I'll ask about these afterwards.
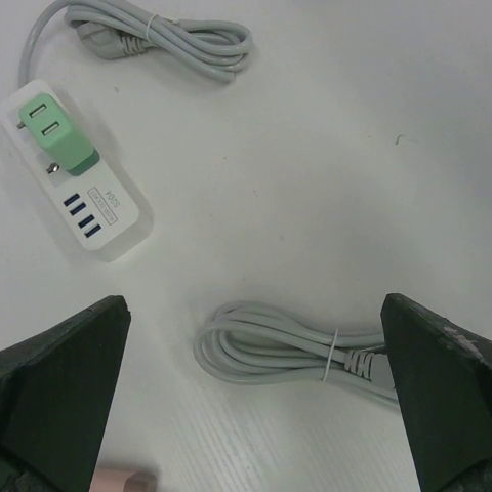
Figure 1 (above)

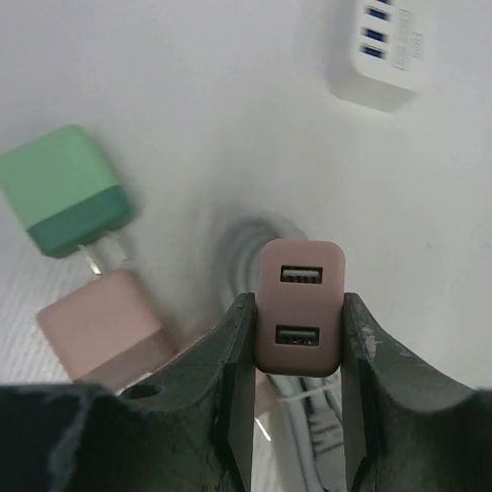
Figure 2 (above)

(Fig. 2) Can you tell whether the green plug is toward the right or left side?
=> left
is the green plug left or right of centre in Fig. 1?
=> left
